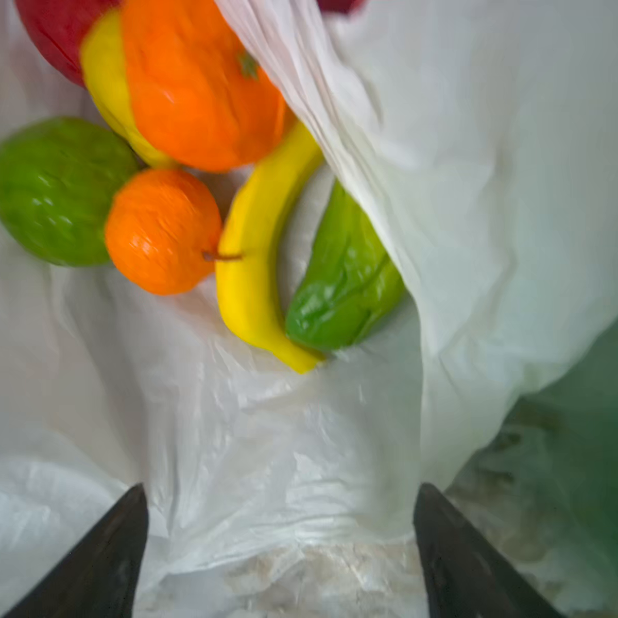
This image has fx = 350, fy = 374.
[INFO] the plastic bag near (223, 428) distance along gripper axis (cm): 7.6
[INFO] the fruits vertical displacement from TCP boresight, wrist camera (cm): 4.6 up
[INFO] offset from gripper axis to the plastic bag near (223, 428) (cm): 3.0 to the left, 4.9 down
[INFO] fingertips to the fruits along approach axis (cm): 8.9
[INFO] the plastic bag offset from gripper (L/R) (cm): 3.0 to the left
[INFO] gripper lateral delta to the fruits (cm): 5.0 to the left
